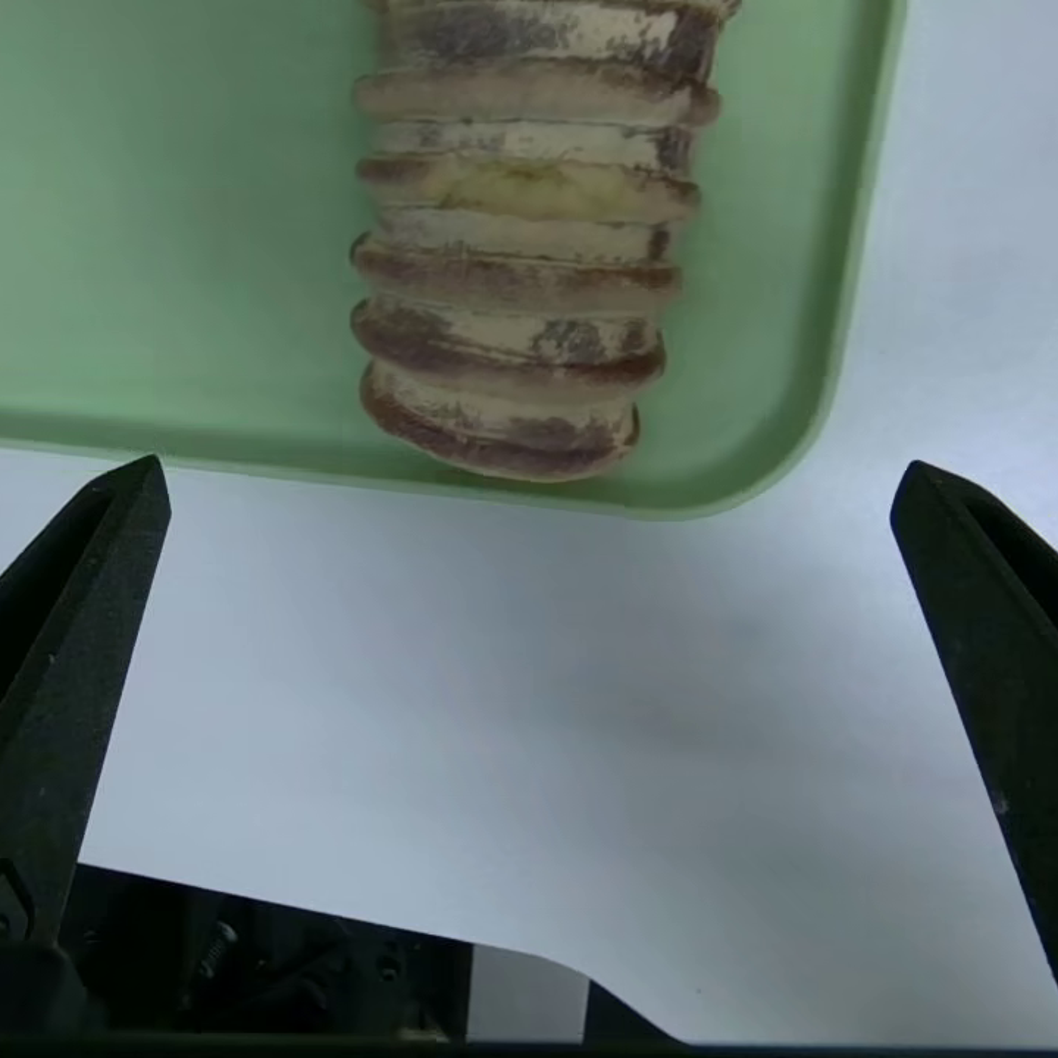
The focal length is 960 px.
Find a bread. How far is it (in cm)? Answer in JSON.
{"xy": [537, 100], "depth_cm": 16.1}
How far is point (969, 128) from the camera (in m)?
0.186
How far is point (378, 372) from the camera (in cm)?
19.6
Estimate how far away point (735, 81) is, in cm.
19.1
